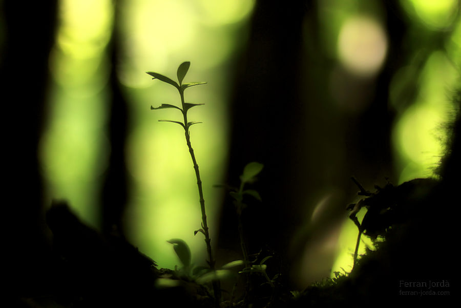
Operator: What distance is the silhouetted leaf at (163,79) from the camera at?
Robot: about 12.6 centimeters
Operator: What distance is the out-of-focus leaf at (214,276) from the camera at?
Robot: about 10.2 centimeters
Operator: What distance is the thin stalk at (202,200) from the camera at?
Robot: about 12.5 centimeters
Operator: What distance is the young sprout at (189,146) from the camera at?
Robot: about 12.4 centimeters
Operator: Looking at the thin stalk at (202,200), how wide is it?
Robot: about 0.2 centimeters
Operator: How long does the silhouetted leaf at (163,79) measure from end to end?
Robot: about 1.6 centimeters
